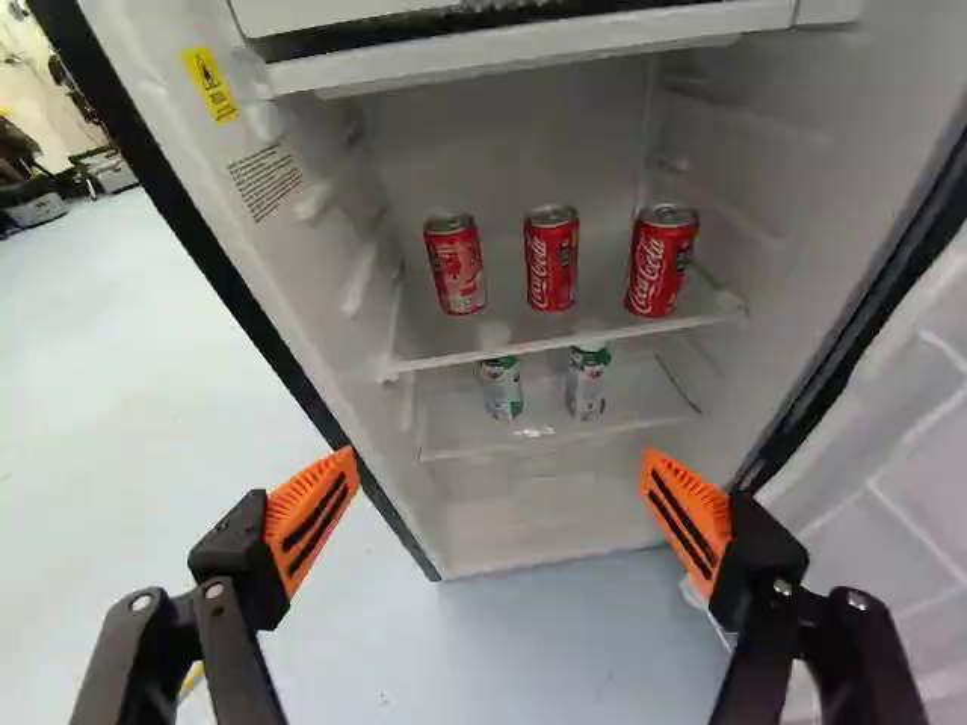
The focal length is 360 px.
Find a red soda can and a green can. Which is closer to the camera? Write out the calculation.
Red soda can: at (451, 237), depth: about 36.8 cm
Green can: at (502, 385), depth: about 49.1 cm
Comparison: 36.8 < 49.1
Closer to the camera: red soda can
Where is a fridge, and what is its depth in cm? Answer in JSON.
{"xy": [296, 135], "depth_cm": 27.4}
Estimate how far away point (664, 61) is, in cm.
43.6
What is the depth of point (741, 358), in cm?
40.3
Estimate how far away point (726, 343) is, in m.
0.423
